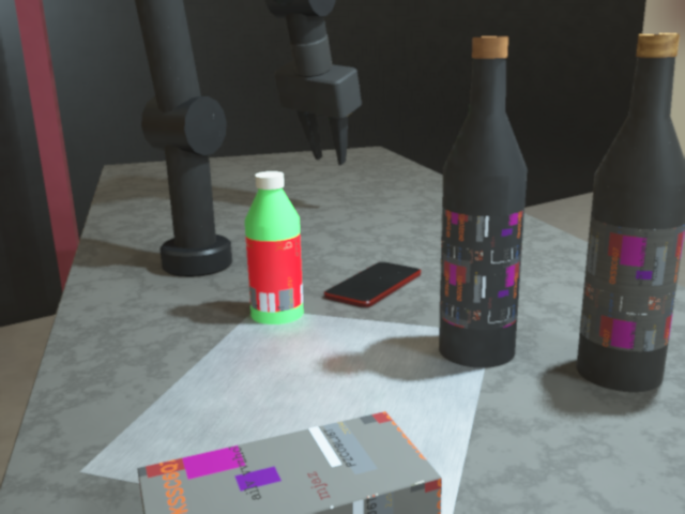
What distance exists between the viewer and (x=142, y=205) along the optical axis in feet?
4.283

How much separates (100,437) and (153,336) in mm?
192

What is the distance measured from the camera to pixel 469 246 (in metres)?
0.611

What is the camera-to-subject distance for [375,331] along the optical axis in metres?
0.729

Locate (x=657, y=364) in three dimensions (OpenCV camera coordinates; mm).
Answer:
(278, 95, 593)

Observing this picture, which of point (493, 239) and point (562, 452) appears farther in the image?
point (493, 239)

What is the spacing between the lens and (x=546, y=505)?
18.00 inches

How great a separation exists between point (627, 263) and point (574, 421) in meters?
0.138

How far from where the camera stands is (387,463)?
1.459 feet

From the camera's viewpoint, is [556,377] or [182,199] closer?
[556,377]

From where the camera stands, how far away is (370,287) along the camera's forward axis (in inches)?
32.79

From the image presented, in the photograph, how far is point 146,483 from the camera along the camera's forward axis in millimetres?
430

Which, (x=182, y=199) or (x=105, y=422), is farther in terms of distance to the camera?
(x=182, y=199)

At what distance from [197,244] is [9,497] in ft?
1.555

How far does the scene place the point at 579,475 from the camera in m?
0.487

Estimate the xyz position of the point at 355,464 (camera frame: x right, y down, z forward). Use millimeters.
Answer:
(9, 137, 444)

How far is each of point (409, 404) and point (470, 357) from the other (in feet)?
0.304
